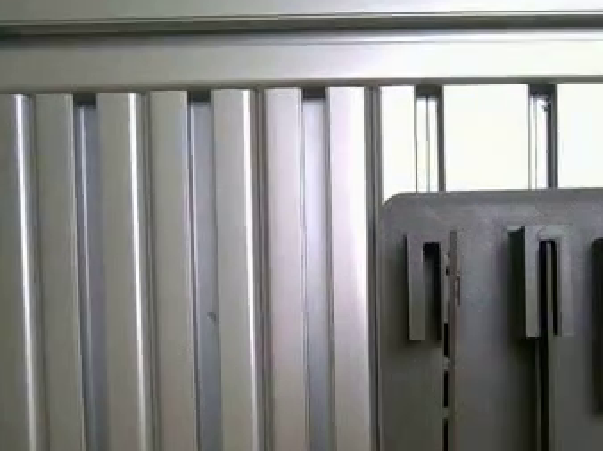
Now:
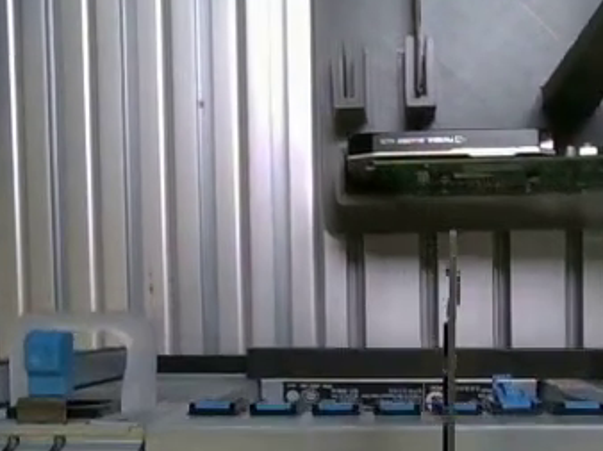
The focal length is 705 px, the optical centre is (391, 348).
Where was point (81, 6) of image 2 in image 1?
out of view
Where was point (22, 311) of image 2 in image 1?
out of view
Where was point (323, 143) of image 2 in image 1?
out of view
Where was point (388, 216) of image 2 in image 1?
out of view
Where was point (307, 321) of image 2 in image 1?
out of view
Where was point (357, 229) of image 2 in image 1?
out of view
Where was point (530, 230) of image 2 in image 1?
out of view
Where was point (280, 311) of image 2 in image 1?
out of view
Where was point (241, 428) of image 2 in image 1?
out of view
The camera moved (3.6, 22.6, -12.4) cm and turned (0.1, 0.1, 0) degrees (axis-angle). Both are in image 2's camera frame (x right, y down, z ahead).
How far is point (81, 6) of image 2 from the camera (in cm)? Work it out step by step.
Same point in image 1: out of view, so can't triangulate
Depth ≈ 37.3 cm
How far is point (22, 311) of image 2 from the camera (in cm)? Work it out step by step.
Same point in image 1: out of view, so can't triangulate
Depth ≈ 37.7 cm
